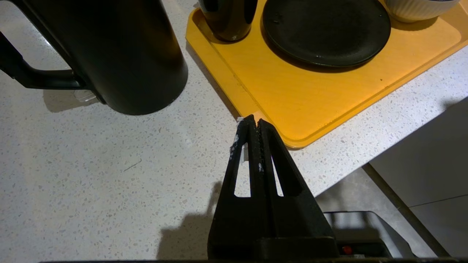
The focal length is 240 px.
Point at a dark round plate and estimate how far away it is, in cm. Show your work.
Pixel: (330, 33)
Opposite edges: (265, 33), (389, 33)
Span in pixels = 389 - 265 = 124 px
Actual span ≈ 20.2 cm
Depth = focal length · actual span / span in pixels = 240 · 20.2 / 124 = 39.1 cm
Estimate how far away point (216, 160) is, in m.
0.317
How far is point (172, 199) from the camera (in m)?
0.296
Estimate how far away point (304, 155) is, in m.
0.319
